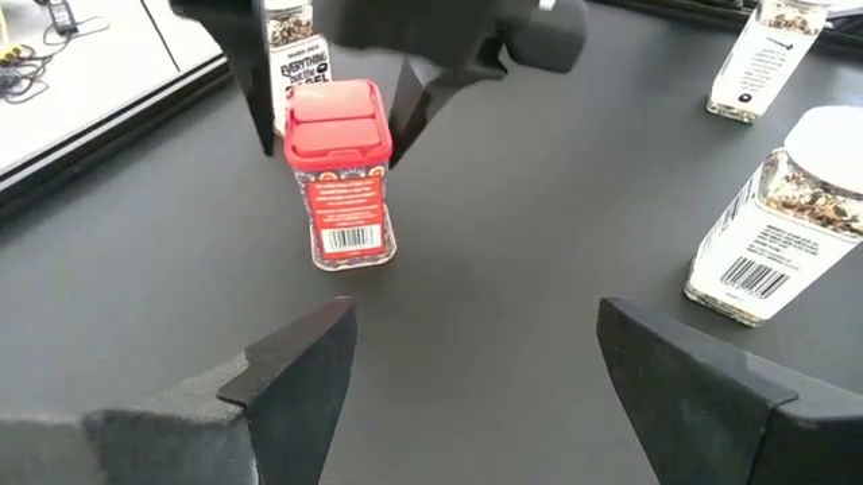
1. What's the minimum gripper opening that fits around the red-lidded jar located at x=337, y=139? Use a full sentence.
A gripper closing on the red-lidded jar located at x=337, y=139 needs an opening of about 4.0 centimeters.
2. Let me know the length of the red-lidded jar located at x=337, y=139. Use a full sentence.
Measured along its longest side, the red-lidded jar located at x=337, y=139 is about 9.8 centimeters.
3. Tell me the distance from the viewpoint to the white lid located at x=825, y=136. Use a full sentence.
The distance between the lens and the white lid located at x=825, y=136 is 17.7 centimeters.
